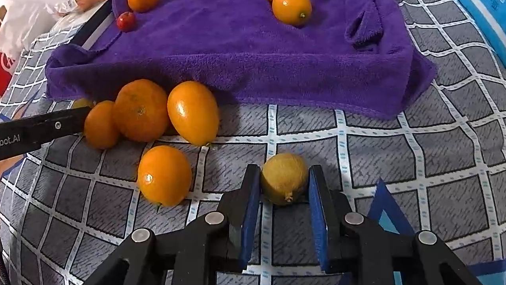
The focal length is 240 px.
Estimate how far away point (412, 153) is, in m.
0.123
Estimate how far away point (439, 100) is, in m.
0.147
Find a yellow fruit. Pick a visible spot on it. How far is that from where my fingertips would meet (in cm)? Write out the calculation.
Where the fingertips would meet: at (286, 177), depth ≈ 12.9 cm
Yellow fruit: at (284, 177), depth ≈ 10.7 cm
Forward = object depth - fingertip depth = 10.7 - 12.9 = -2.2 cm
Right of the fingertips ≈ -0.1 cm
Down from the fingertips ≈ -0.6 cm
Total distance = √(forward² + right² + down²) = √((-2.2)² + (-0.1)² + (-0.6)²) = 2.3 cm
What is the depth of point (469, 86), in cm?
14.9
